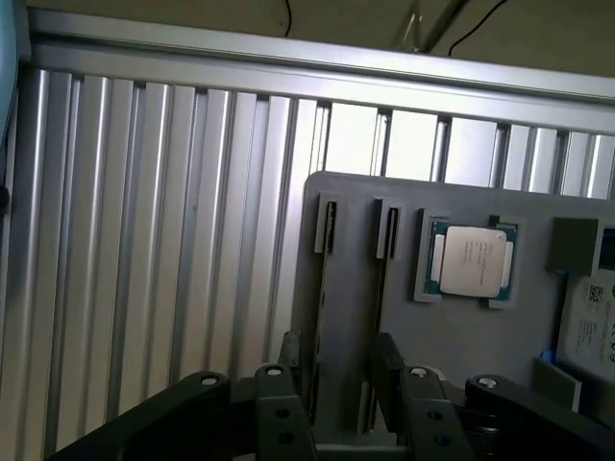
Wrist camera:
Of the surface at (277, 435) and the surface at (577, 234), the surface at (577, 234) is lower.
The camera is 25 cm above the work surface.
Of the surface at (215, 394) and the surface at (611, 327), the surface at (215, 394) is higher.
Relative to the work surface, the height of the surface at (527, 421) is 17 cm.
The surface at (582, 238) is 4 cm above the work surface.
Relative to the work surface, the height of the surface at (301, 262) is 0 cm.
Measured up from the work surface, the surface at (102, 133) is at 0 cm.
